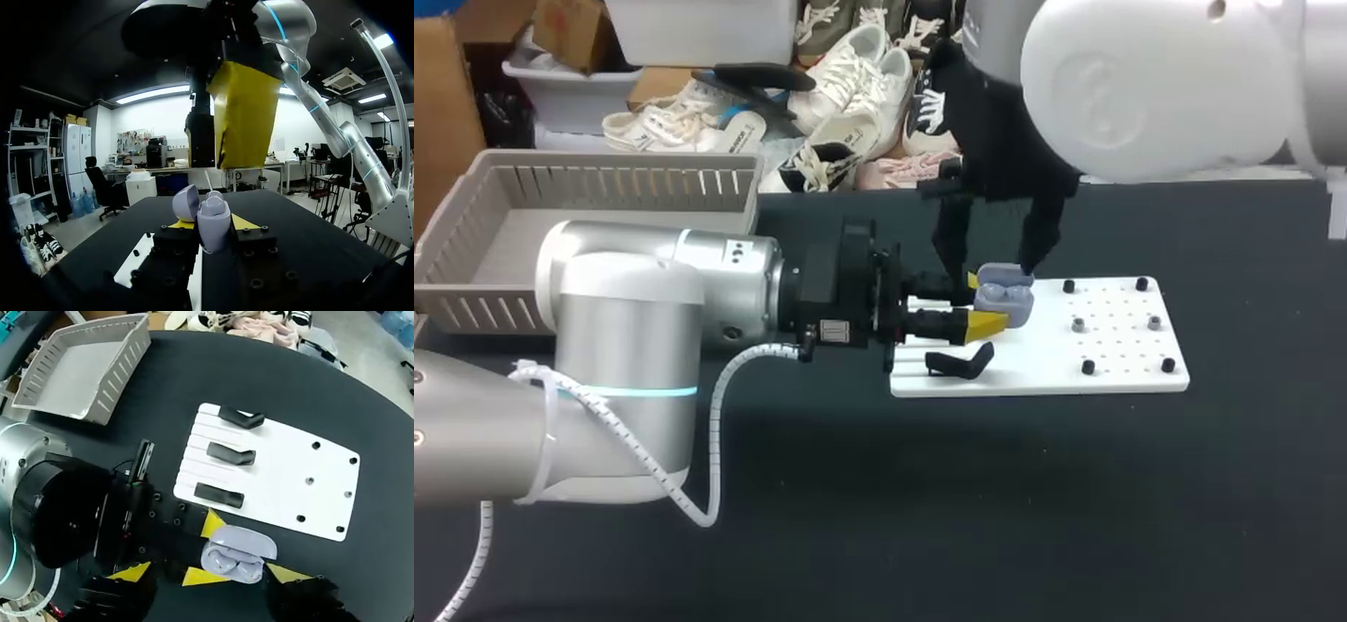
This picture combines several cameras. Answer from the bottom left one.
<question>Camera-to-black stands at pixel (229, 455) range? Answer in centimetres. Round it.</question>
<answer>28 cm</answer>
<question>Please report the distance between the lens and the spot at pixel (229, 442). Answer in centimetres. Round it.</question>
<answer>31 cm</answer>
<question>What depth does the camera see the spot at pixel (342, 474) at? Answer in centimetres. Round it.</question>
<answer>28 cm</answer>
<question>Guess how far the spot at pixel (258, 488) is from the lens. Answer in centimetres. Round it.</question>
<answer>29 cm</answer>
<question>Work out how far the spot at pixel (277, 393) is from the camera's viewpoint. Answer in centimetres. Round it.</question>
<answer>32 cm</answer>
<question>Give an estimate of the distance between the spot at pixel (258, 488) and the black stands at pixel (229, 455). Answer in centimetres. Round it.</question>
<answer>7 cm</answer>
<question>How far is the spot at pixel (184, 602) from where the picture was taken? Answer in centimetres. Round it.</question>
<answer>28 cm</answer>
